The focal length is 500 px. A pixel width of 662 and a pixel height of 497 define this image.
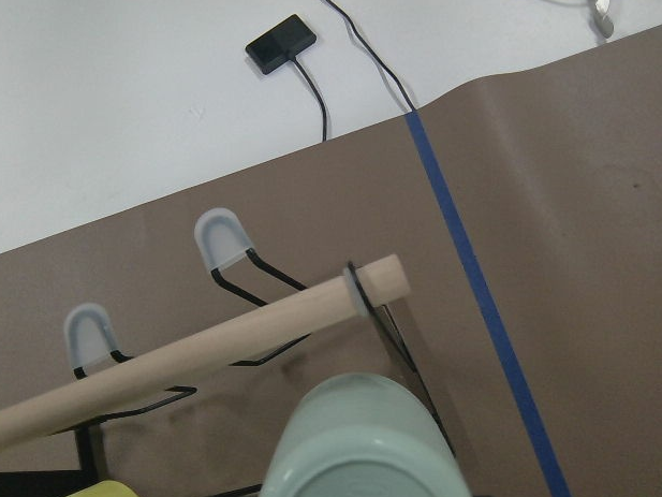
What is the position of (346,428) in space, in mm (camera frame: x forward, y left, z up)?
(127, -4, -46)

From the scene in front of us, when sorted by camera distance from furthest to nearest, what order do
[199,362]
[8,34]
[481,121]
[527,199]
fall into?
1. [8,34]
2. [481,121]
3. [527,199]
4. [199,362]

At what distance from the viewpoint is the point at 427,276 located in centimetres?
33.8

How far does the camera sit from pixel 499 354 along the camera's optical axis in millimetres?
311

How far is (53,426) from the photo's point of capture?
18.1 cm

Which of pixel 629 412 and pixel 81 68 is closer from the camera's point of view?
pixel 629 412

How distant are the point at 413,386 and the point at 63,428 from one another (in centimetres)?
20.0

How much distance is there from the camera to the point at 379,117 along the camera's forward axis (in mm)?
516

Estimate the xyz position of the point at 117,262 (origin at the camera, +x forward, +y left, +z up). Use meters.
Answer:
(0.398, 0.171, -0.011)

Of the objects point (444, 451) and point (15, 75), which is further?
point (15, 75)

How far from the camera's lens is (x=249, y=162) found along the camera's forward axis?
525mm

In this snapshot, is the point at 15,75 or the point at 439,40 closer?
the point at 439,40

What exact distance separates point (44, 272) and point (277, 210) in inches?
8.00

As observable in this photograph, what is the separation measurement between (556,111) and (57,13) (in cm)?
66.7

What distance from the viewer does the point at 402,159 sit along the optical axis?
37.5 centimetres

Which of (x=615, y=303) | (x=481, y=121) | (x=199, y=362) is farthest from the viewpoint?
(x=481, y=121)

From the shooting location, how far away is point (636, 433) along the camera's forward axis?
0.918 feet

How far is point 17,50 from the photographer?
670mm

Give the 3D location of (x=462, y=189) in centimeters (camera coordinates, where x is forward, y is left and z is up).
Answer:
(35.5, -9.4, 4.2)

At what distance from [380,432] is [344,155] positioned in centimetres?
28.6

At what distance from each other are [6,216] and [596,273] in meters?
0.594

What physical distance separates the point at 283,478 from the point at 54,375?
0.318 meters

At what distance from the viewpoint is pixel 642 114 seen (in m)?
0.346
